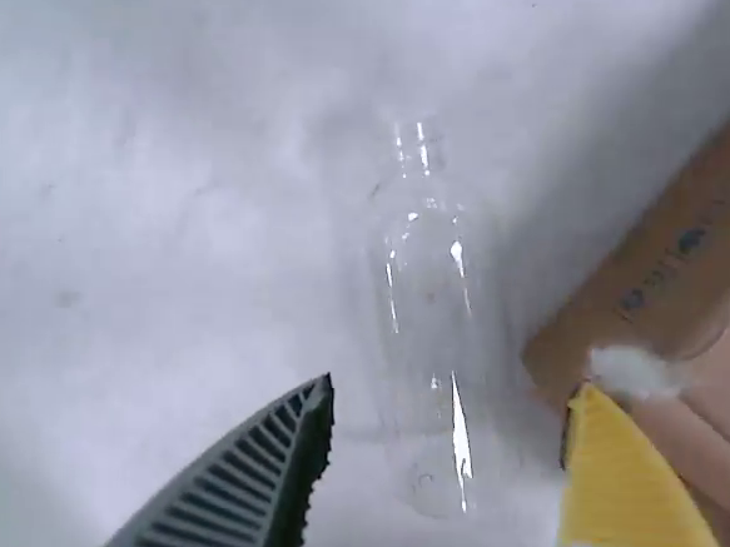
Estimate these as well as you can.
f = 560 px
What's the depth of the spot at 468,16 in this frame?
Close to 0.165 metres.
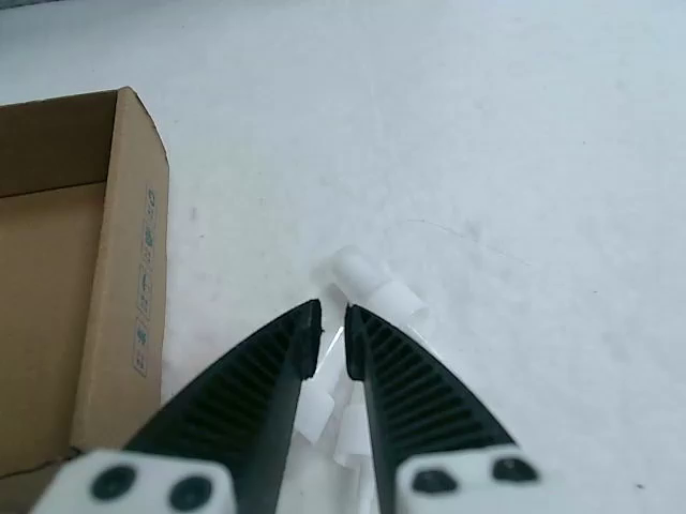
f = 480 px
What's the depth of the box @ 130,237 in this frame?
Close to 0.180 metres.
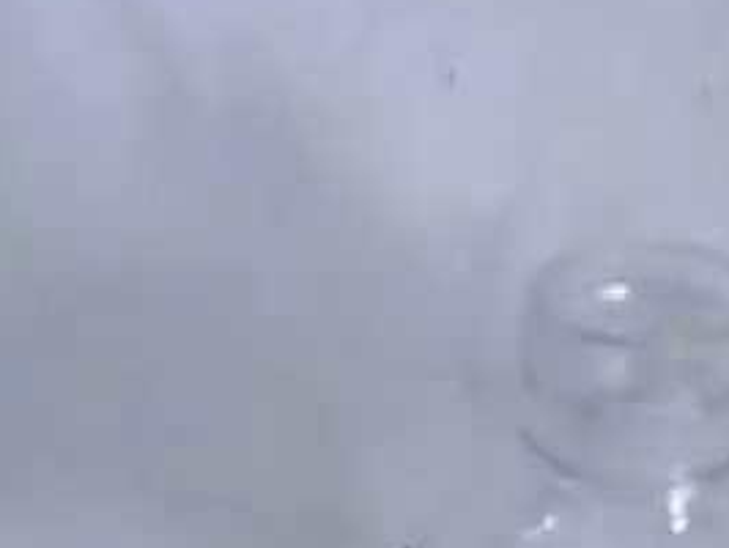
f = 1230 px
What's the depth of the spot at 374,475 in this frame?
Close to 0.169 metres.
